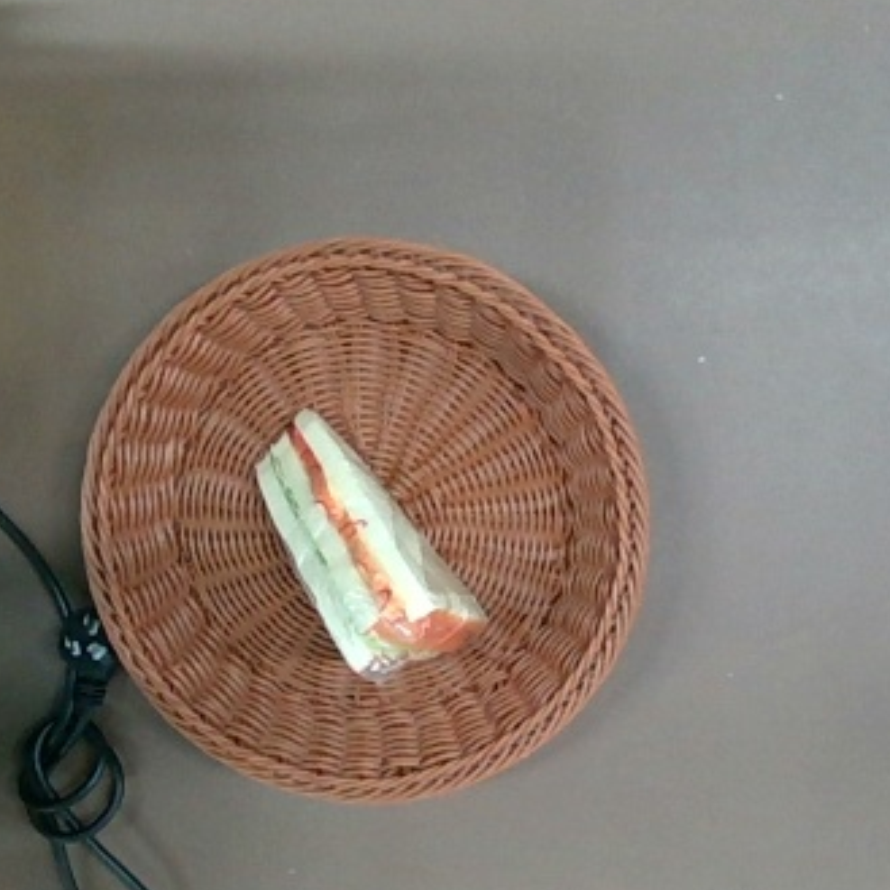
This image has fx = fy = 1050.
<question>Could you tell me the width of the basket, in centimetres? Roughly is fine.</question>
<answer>Roughly 29 centimeters</answer>
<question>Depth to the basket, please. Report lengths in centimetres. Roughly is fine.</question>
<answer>Roughly 56 centimeters</answer>
